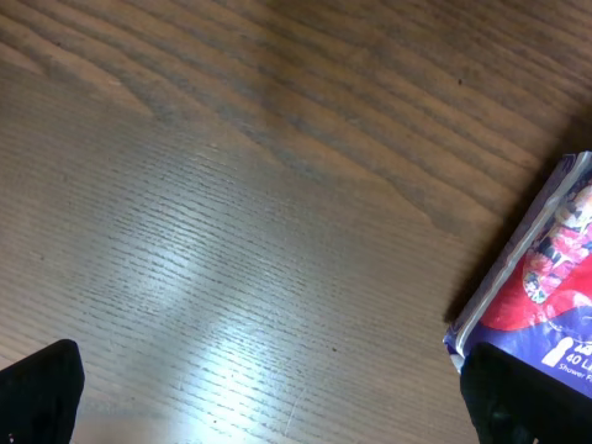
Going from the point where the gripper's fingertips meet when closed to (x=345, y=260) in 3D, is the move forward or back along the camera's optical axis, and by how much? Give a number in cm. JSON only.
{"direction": "forward", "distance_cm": 13.7}

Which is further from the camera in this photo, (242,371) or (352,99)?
(242,371)

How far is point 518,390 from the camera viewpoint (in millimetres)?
78

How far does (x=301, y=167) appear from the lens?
0.216 meters

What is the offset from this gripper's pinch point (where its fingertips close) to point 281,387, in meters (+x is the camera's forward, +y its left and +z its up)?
(0.160, 0.002, -0.072)

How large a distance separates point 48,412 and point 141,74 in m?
0.168

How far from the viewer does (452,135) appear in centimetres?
21.5

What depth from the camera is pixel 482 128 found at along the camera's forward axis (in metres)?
0.214

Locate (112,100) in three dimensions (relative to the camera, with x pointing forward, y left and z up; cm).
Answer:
(20.3, 9.6, 6.4)

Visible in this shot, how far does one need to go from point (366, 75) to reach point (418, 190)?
0.219 ft

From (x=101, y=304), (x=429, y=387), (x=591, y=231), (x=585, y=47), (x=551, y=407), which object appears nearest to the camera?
(x=551, y=407)

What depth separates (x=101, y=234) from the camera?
22.3 centimetres

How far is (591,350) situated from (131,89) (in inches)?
9.92

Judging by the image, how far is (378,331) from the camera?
0.806 ft

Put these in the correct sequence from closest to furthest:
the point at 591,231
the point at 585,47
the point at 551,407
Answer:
the point at 551,407
the point at 591,231
the point at 585,47

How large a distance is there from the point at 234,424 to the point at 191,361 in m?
0.055

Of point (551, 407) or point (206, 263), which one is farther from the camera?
point (206, 263)

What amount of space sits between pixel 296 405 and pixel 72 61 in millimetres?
240

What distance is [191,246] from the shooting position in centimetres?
22.7

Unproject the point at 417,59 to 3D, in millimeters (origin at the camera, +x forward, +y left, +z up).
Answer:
(204, -60, 81)

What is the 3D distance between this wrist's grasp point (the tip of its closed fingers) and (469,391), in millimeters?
48

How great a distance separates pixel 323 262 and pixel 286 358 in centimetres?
6.8

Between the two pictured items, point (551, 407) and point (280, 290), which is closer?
point (551, 407)

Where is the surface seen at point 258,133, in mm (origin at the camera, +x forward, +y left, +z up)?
(211, 20, 46)

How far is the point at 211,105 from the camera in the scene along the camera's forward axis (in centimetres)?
20.6

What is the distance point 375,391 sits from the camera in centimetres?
25.8

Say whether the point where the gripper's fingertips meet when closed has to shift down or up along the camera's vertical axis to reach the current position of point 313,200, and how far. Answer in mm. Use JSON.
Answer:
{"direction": "up", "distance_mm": 46}
